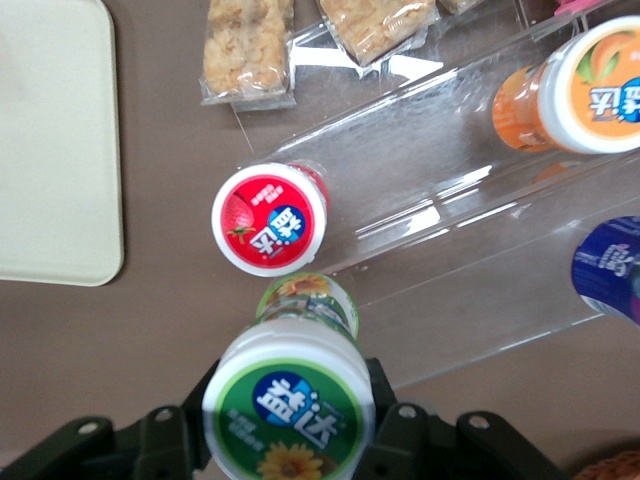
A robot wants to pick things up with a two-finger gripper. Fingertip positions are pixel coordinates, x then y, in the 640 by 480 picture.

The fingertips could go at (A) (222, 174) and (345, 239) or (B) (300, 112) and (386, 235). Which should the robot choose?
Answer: A

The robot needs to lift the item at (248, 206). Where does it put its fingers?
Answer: [[243, 153], [318, 278]]

